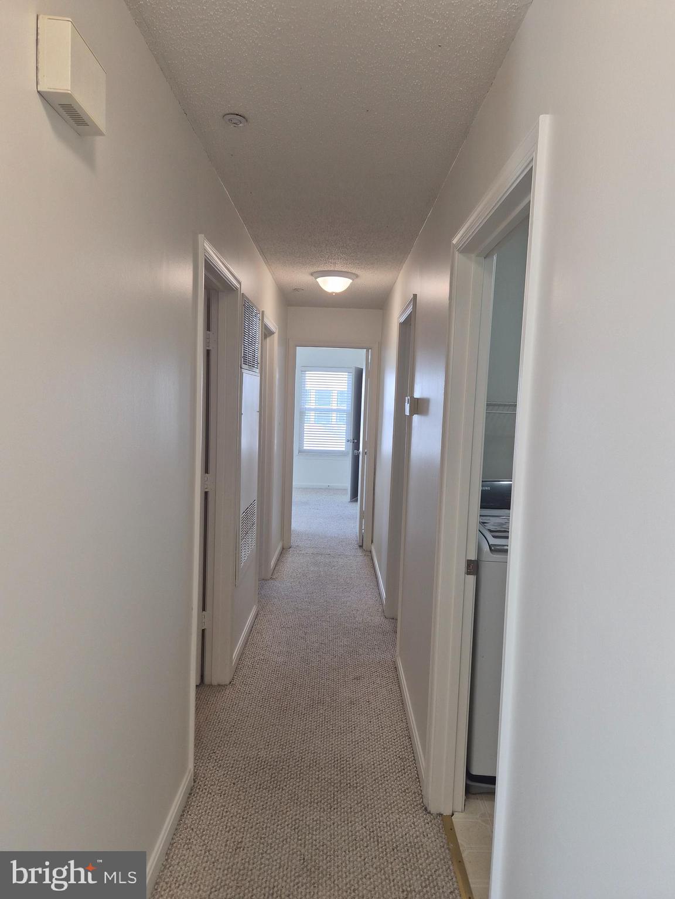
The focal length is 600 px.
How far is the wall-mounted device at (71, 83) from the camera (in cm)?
110.0
